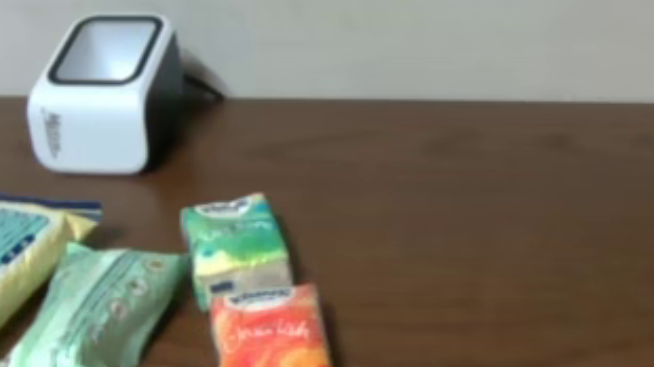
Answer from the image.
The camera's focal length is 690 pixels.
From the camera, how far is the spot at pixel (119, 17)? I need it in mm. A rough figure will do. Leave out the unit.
560

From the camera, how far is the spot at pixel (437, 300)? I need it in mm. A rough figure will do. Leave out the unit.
371

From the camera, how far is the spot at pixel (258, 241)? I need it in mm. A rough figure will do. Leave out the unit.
380

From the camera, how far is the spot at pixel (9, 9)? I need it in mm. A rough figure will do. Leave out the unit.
628

